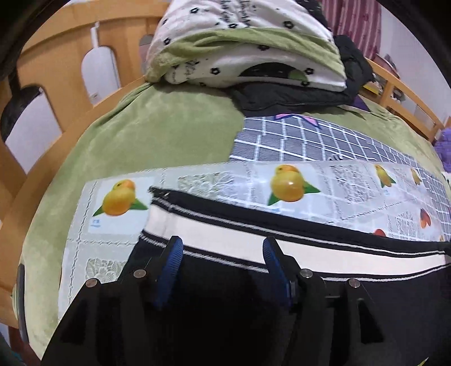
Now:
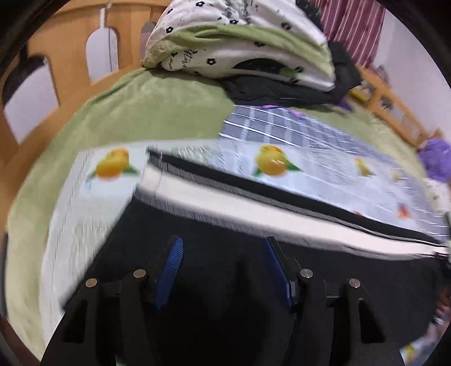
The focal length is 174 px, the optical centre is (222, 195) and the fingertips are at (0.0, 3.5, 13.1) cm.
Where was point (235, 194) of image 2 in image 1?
[248, 230]
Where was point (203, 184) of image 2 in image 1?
[213, 220]
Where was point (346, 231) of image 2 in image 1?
[366, 257]
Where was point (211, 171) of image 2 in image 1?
[221, 206]
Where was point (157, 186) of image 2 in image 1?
[164, 226]
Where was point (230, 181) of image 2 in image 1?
[242, 216]
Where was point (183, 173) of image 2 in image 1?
[190, 210]
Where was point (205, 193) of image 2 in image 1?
[216, 230]
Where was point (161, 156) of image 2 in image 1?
[166, 195]
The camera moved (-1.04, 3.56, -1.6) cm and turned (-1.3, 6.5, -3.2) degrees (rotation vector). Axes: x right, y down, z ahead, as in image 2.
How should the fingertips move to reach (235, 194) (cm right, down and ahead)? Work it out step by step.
In image 1: (248, 230)
Lens distortion: small
With the camera's turn undone = (248, 230) rotated by (1.3, -6.5, 3.2) degrees = (226, 226)
Parallax in y = 226 - 194 = 32 px
Pixels from centre = 226 - 195 = 31 px
Depth = (focal length × move down - pixels from centre × move ahead) / parallax = (174 × 3.56 - 31 × (-1.6)) / 32 = (619.44 - (-49.6)) / 32 = 669.04 / 32 = 20.9 cm
Right of the camera = (x - centre x) × depth / focal length = (235 - 222) × 20.9 / 174 = 1.6 cm
Down from the camera = (y - centre y) × depth / focal length = (194 - 195) × 20.9 / 174 = -0.1 cm
From the fingertips = (right, down, depth) - fingertips = (1.6, -0.1, 20.9) - (0.0, 3.5, 13.1) = (1.6, -3.6, 7.8) cm
Between the fingers? no
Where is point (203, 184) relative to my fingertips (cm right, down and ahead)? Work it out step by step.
In image 1: (213, 220)
Lens distortion: small
With the camera's turn undone = (213, 220) rotated by (1.3, -6.5, 3.2) degrees = (192, 215)
Parallax in y = 215 - 184 = 31 px
Pixels from centre = 215 - 195 = 20 px
Depth = (focal length × move down - pixels from centre × move ahead) / parallax = (174 × 3.56 - 20 × (-1.6)) / 31 = (619.44 - (-32)) / 31 = 651.44 / 31 = 21.0 cm
Right of the camera = (x - centre x) × depth / focal length = (203 - 222) × 21.0 / 174 = -2.3 cm
Down from the camera = (y - centre y) × depth / focal length = (184 - 195) × 21.0 / 174 = -1.3 cm
From the fingertips = (right, down, depth) - fingertips = (-2.3, -1.3, 21.0) - (0.0, 3.5, 13.1) = (-2.3, -4.8, 7.9) cm
Between the fingers? no
